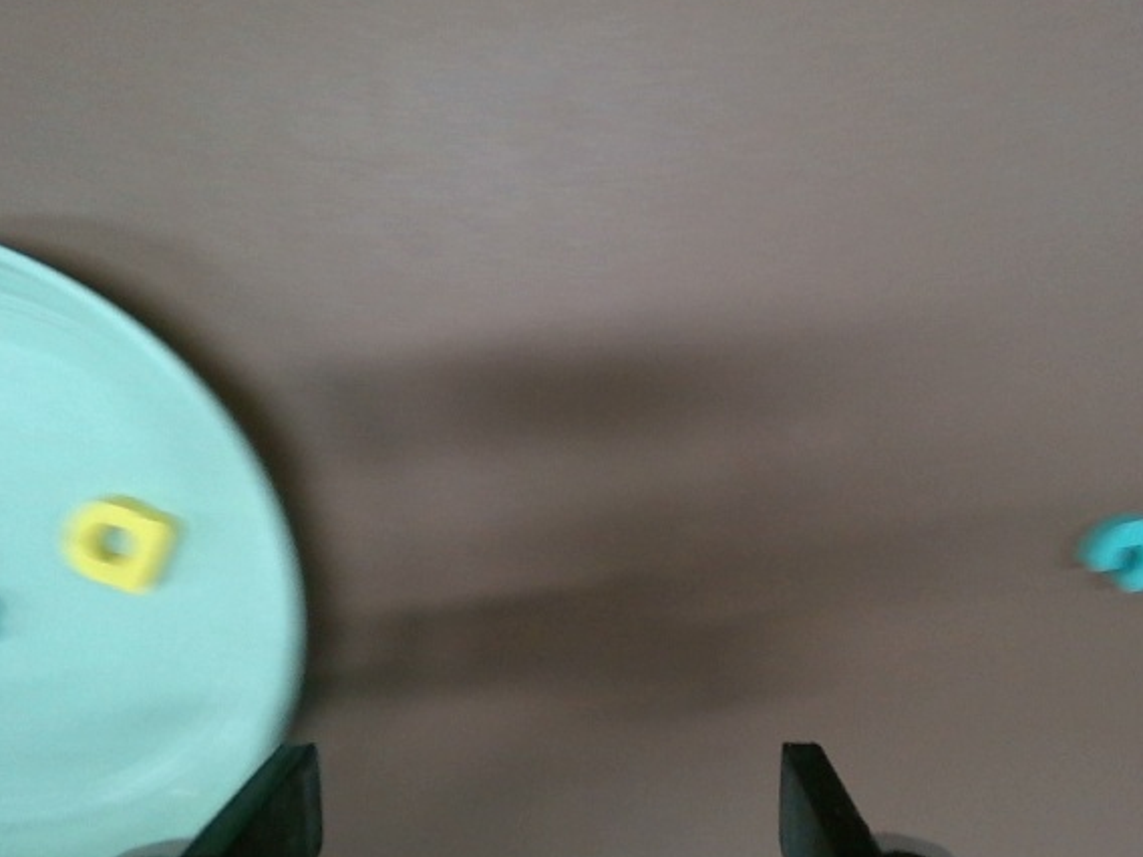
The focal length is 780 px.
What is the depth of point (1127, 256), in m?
0.228
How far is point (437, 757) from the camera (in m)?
0.251
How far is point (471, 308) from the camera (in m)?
0.218
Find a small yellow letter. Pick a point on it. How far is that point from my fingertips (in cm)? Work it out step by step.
Where the fingertips would meet: at (553, 760), depth ≈ 16.4 cm
Small yellow letter: at (119, 542), depth ≈ 21.9 cm
Forward = object depth − fingertip depth = 21.9 − 16.4 = 5.5 cm
Right of the fingertips ≈ -12.6 cm
Down from the fingertips ≈ -4.1 cm
Distance = √(forward² + right² + down²) = √(5.5² + (-12.6)² + (-4.1)²) = 14.3 cm
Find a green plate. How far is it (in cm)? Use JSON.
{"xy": [127, 652], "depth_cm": 22.9}
